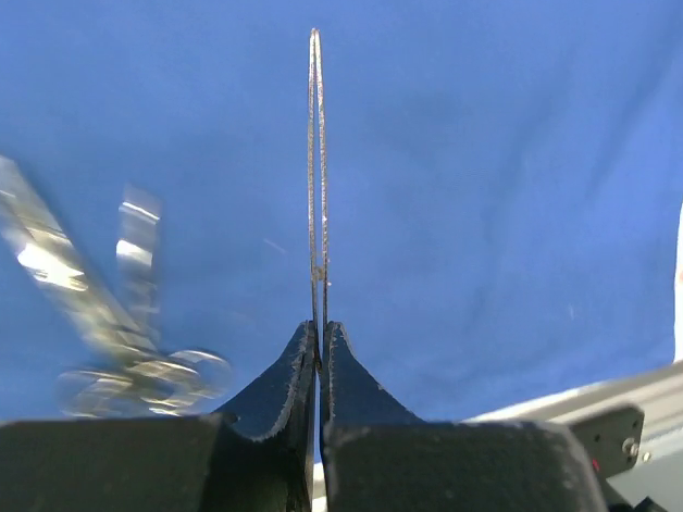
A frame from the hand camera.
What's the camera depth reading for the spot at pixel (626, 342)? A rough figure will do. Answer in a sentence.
The camera is 32 centimetres from the spot at pixel (626, 342).

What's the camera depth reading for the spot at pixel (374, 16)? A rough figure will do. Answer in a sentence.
The camera is 21 centimetres from the spot at pixel (374, 16).

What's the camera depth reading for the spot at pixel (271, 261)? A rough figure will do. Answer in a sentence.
The camera is 23 centimetres from the spot at pixel (271, 261).

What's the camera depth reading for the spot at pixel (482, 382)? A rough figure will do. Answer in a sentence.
The camera is 30 centimetres from the spot at pixel (482, 382).

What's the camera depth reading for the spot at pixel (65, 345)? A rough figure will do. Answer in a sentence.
The camera is 21 centimetres from the spot at pixel (65, 345).

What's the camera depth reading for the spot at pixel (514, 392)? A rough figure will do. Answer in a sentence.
The camera is 31 centimetres from the spot at pixel (514, 392).

